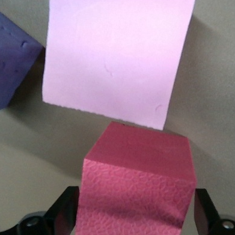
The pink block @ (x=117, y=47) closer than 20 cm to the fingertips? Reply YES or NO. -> YES
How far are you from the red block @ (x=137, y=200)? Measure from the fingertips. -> Looks like 0.043 m.
